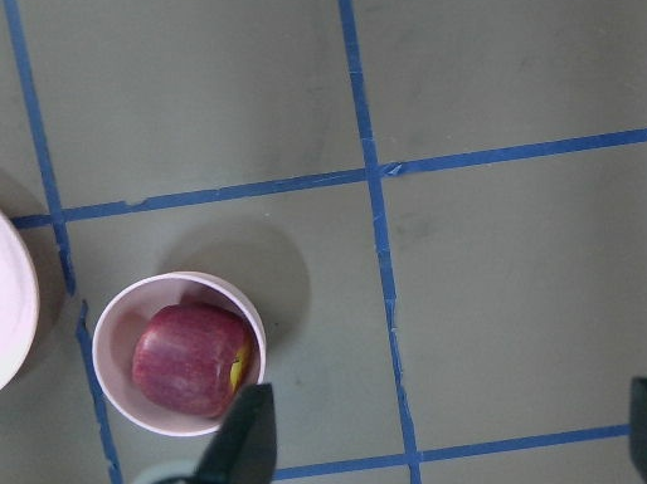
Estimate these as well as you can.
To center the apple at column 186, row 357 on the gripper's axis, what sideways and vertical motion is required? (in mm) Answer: 159 millimeters to the left / 81 millimeters down
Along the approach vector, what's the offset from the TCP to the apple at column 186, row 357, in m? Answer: 0.219 meters
